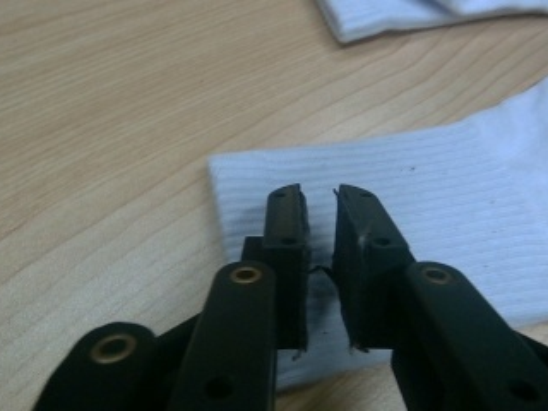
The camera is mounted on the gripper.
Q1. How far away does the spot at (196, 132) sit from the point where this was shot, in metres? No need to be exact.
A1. Roughly 0.14 m.

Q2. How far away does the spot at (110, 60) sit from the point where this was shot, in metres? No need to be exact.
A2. Roughly 0.15 m.

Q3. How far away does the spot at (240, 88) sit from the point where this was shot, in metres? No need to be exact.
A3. Roughly 0.15 m.

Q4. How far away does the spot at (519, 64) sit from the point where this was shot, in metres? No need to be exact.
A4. Roughly 0.15 m.

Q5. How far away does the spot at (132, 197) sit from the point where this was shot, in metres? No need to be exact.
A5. Roughly 0.13 m.

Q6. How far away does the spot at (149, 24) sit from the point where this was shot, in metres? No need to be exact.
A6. Roughly 0.16 m.

